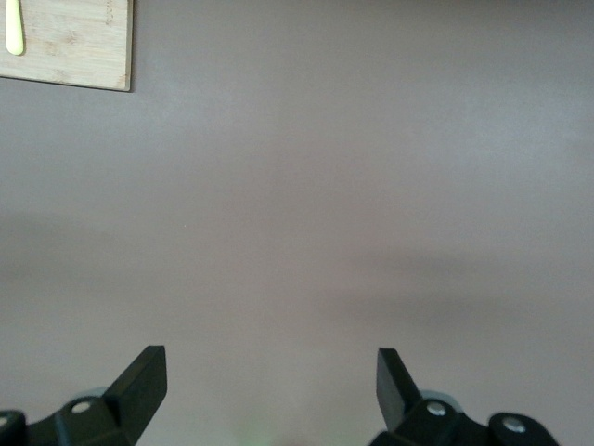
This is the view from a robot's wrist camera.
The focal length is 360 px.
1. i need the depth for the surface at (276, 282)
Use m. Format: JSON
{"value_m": 0.615}
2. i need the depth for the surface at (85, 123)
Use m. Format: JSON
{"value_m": 0.566}
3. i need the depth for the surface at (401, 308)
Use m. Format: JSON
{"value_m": 0.624}
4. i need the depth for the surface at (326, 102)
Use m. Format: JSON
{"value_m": 0.562}
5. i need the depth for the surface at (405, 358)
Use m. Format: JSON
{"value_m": 0.641}
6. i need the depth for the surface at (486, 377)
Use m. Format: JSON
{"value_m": 0.649}
